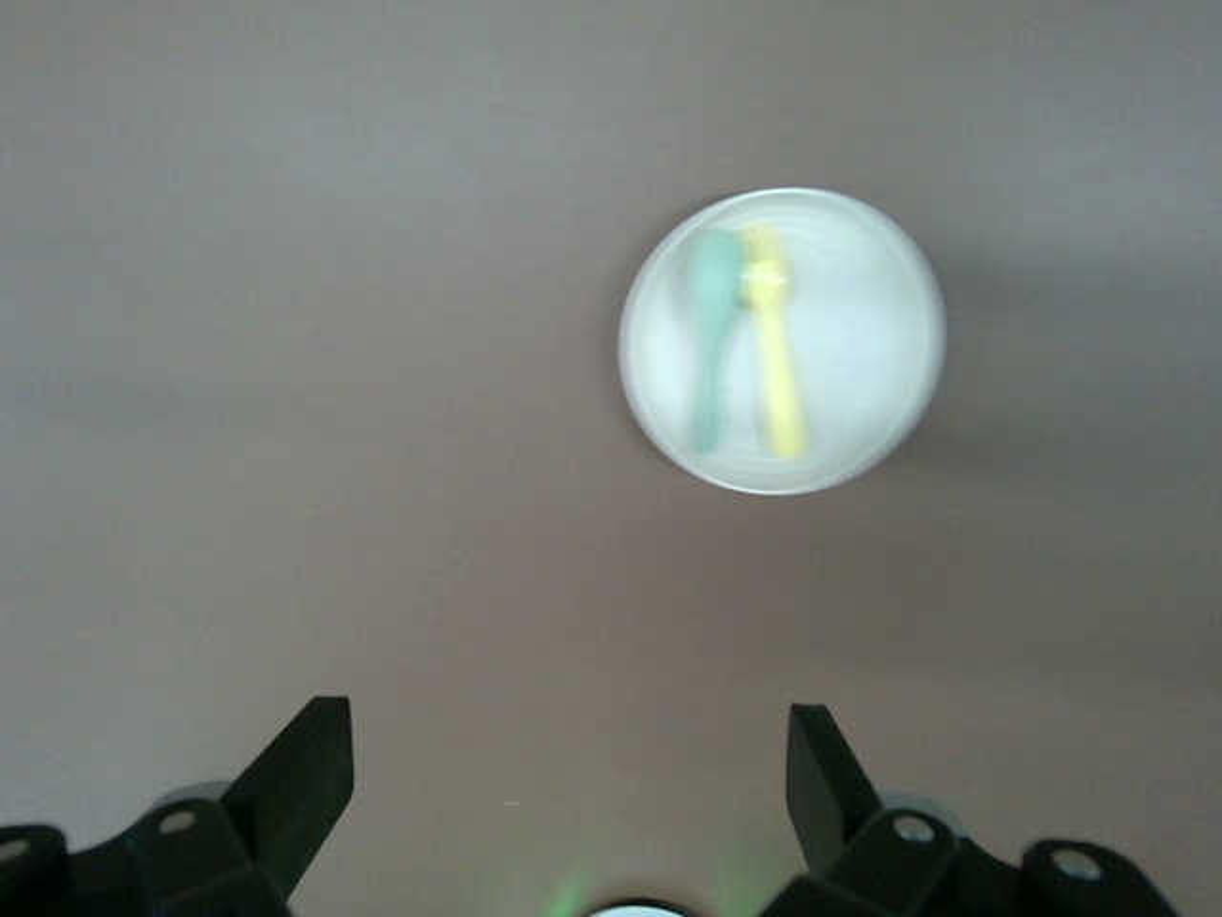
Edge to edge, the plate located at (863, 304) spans 215 millimeters.
